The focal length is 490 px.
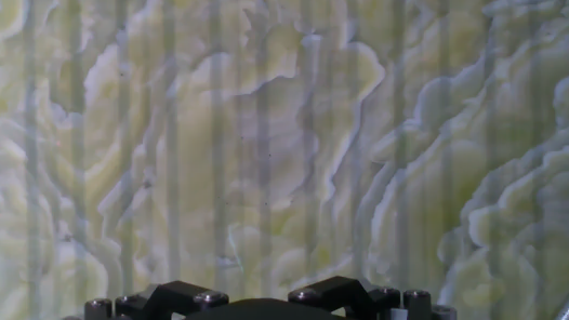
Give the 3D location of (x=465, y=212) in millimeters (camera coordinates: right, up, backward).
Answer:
(161, -47, -444)

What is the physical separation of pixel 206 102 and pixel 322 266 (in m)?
0.18

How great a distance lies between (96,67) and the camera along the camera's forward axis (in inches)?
16.58

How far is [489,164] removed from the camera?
0.45 metres

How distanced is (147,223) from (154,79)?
127 mm

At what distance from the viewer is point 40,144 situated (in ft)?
1.38

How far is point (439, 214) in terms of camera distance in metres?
0.44

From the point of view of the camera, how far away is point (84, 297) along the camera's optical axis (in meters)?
0.43

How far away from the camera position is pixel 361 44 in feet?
1.43

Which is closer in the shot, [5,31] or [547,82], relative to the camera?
[5,31]

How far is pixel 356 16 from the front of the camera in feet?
1.43

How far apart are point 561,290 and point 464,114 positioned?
0.18m

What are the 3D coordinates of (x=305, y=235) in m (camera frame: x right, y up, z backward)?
(0.019, -0.067, -0.437)

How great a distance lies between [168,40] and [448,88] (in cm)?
25.2

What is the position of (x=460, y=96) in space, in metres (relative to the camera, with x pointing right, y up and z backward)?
(0.157, 0.057, -0.442)

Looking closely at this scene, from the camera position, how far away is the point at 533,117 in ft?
1.46

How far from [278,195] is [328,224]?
0.05 m

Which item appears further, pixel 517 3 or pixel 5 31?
pixel 517 3

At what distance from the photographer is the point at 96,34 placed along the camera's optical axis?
0.42 metres

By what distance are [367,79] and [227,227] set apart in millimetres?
181
